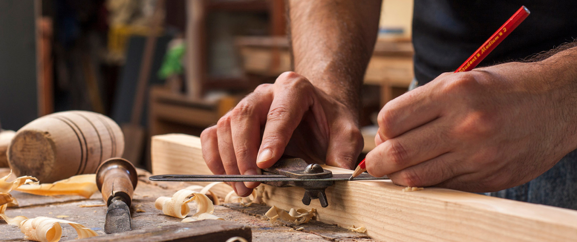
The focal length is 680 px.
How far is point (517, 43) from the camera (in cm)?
94.9
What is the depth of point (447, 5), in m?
1.006
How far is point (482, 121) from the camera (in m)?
0.656
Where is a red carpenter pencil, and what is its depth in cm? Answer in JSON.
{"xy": [476, 56], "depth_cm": 70.8}
